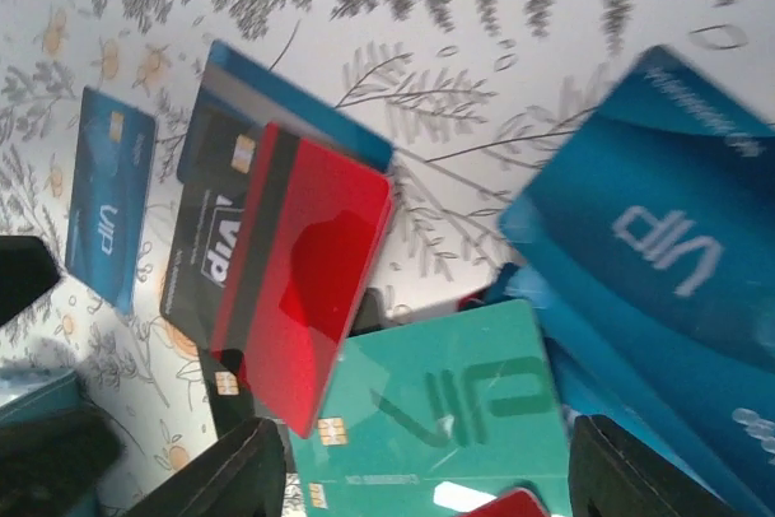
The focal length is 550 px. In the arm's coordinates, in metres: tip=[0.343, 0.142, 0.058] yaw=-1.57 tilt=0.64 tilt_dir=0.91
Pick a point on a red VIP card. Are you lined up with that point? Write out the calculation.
Red VIP card: pixel (317, 210)
Going straight down, the gripper lands at: (524, 381)
Gap right in the image ≈ -0.066 m
Gap up in the image ≈ 0.042 m
Image right, in the arm's axes = (cos(yaw), sin(yaw)) = (cos(-1.57), sin(-1.57)) = (0.001, -1.000)
Image up, in the arm's axes = (-sin(yaw), cos(yaw)) = (1.000, 0.001)
Move = gap right × image right + gap up × image up = -0.066 × (0.001, -1.000) + 0.042 × (1.000, 0.001) = (0.042, 0.066) m
Goal = tip + move = (0.343, 0.142) + (0.042, 0.066) = (0.385, 0.208) m
Distance to move = √(0.042² + 0.066²) = 0.078 m
Lined up (within 0.02 m)? 0.078 ≥ 0.02, so no
